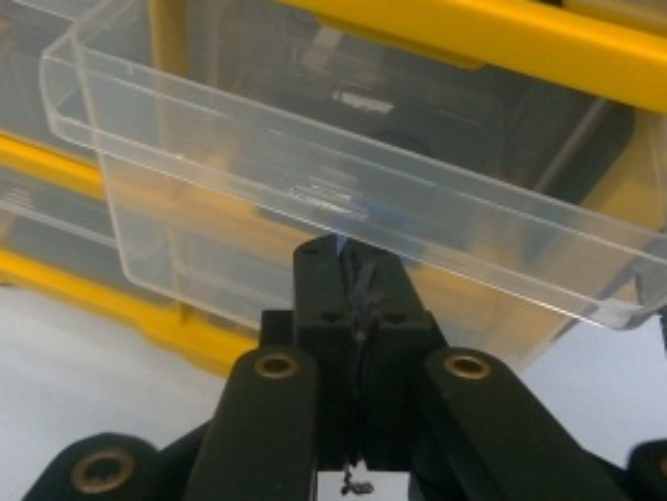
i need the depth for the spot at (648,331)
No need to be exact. 34 centimeters
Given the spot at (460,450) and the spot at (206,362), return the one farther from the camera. The spot at (206,362)
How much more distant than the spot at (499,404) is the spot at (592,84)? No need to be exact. 4 centimeters
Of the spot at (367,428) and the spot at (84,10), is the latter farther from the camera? Yep
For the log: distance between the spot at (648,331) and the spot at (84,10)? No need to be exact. 35 centimeters
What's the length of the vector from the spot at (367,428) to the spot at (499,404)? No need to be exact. 2 centimeters
